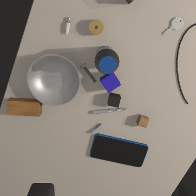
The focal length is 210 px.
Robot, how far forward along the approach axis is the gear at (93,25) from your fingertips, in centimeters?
37.8cm
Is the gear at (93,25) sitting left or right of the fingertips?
Left
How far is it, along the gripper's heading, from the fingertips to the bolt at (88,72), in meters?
0.384m
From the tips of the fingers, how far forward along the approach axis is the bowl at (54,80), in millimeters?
390mm
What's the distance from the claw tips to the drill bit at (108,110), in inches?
15.9in
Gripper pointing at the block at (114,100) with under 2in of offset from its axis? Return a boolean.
False
